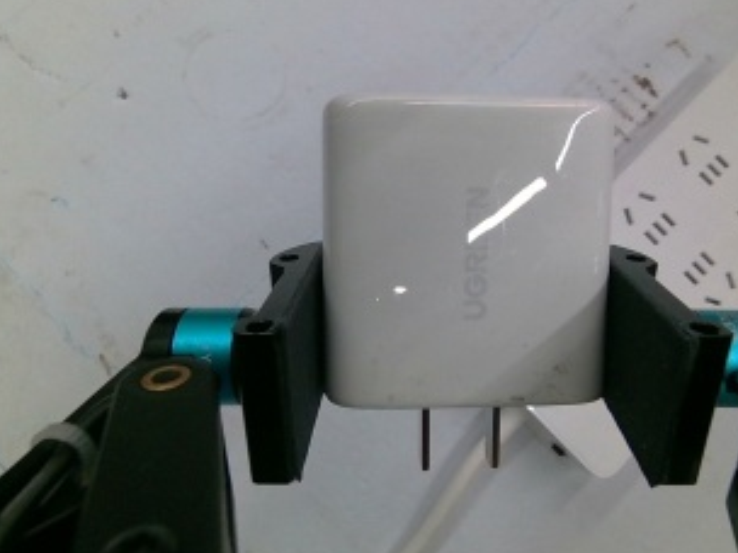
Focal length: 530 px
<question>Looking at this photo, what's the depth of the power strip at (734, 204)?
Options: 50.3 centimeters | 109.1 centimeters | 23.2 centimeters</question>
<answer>23.2 centimeters</answer>
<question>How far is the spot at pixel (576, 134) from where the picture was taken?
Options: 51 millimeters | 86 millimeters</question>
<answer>86 millimeters</answer>
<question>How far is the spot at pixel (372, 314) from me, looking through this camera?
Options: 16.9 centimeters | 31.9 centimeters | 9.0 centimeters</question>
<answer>9.0 centimeters</answer>
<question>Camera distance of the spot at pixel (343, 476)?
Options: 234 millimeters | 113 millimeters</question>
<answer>234 millimeters</answer>
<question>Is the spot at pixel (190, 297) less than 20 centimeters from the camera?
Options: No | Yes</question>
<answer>No</answer>
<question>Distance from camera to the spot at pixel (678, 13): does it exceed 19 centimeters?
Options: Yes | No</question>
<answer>Yes</answer>
